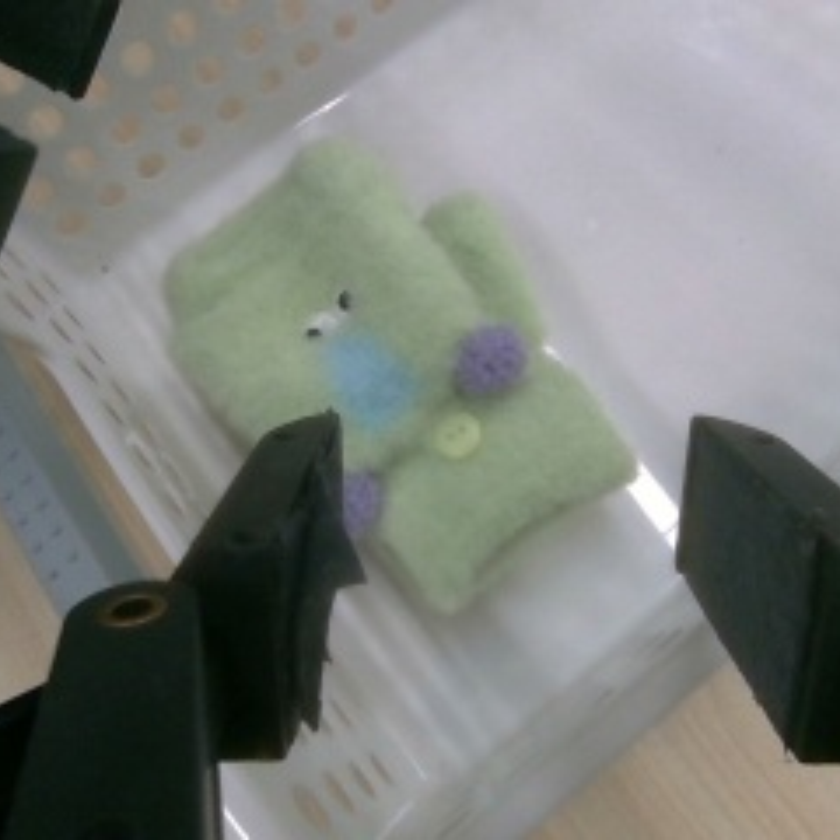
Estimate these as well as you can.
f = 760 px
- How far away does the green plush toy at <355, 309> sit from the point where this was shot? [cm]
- 17.8 centimetres.
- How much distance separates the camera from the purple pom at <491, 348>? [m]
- 0.167 metres.
